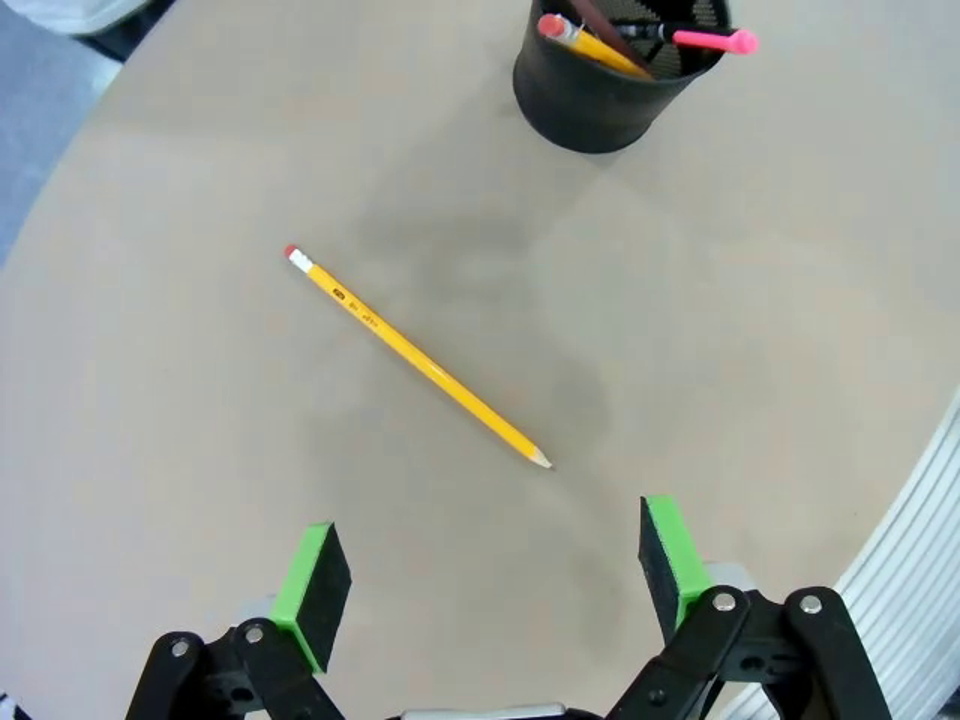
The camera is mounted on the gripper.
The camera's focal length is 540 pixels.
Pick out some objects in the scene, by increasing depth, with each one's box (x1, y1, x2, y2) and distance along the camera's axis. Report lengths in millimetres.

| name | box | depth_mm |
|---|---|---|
| yellow pencil | [537, 14, 654, 81] | 147 |
| pink highlighter pen | [614, 21, 759, 54] | 164 |
| black mesh pencil cup | [513, 0, 730, 153] | 224 |

